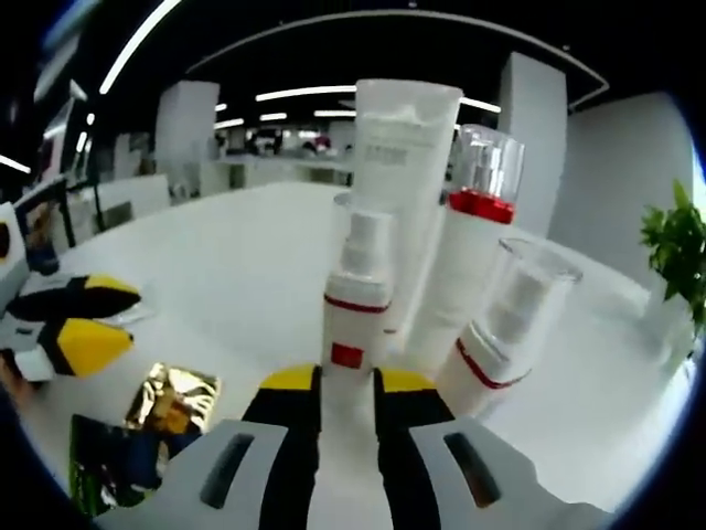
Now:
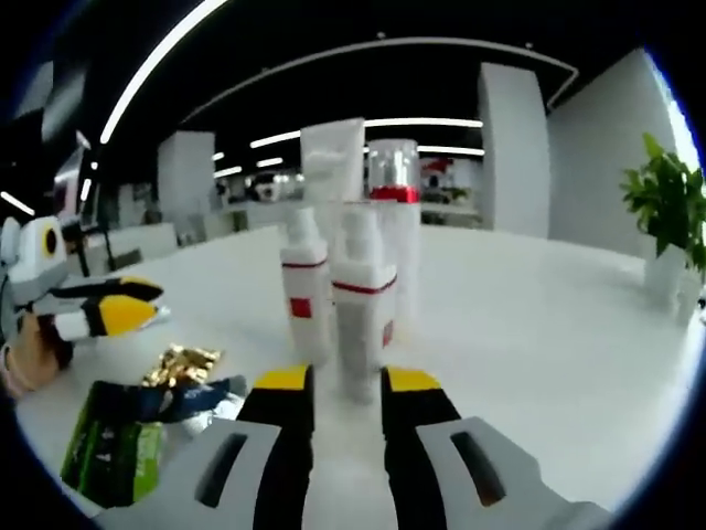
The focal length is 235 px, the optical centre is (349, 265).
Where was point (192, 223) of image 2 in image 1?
[187, 172]
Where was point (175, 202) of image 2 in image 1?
[172, 151]
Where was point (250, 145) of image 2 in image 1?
[256, 98]
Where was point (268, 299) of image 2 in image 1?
[273, 290]
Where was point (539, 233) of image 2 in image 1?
[541, 230]
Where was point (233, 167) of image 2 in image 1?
[235, 119]
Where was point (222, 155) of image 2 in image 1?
[225, 106]
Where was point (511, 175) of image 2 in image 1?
[522, 166]
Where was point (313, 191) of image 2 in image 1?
[374, 175]
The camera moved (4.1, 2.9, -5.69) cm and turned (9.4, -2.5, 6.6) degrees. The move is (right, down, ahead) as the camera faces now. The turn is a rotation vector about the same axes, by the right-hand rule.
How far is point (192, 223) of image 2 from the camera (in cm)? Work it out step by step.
Match in image 1: (187, 172)
Lens distortion: too large to triangulate
Estimated depth ~ 324.4 cm
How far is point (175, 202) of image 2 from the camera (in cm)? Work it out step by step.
Match in image 1: (172, 151)
Lens distortion: too large to triangulate
Estimated depth ~ 299.4 cm
